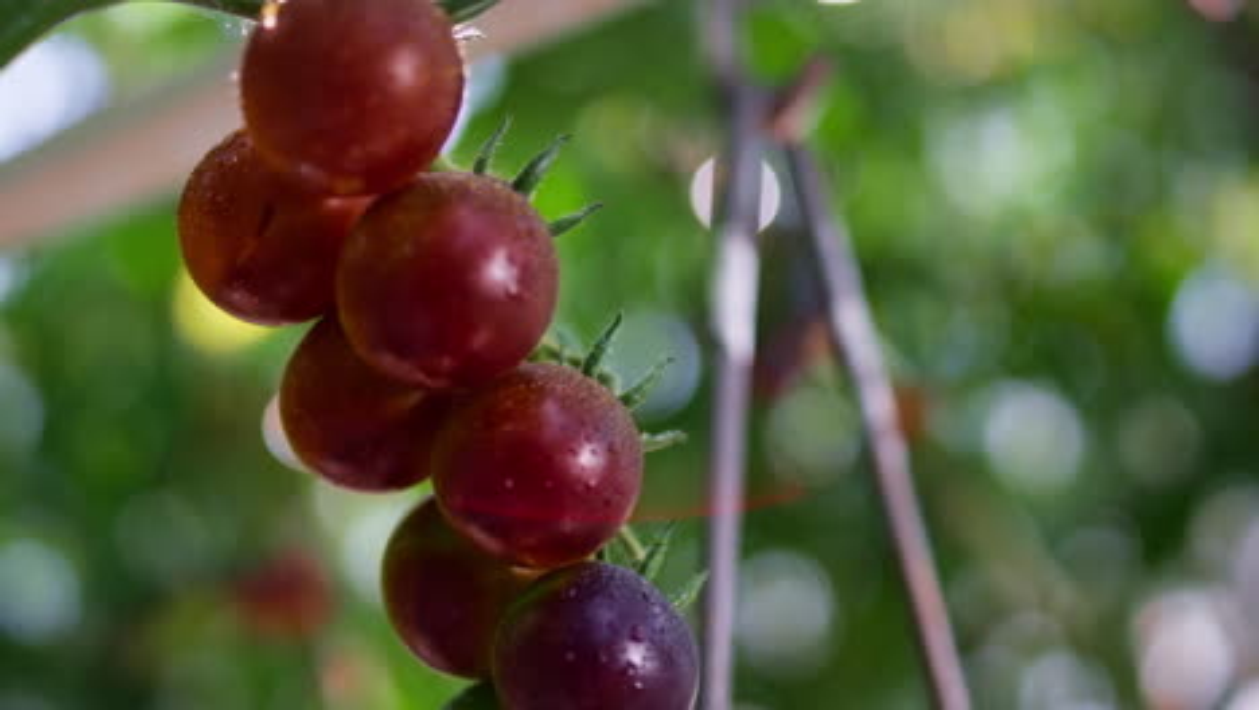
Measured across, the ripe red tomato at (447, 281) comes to 0.03 m.
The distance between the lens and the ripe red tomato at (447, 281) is 0.35 m.
